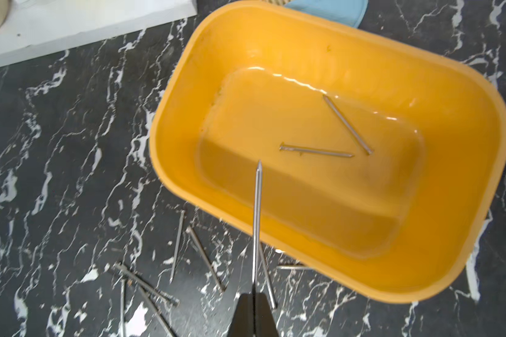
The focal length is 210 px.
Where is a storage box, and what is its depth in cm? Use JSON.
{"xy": [318, 54], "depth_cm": 18.7}
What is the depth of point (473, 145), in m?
0.150
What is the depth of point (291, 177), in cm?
21.5
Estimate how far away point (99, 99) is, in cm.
26.9
